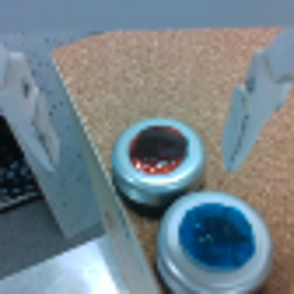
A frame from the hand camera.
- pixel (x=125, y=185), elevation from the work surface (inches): 1.0
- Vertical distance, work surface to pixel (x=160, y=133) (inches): 1.6
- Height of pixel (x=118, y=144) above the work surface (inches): 1.4
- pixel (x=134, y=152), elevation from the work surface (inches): 1.5
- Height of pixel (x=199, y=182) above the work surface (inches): 0.9
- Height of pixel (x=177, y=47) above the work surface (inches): 0.0
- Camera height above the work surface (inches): 9.5
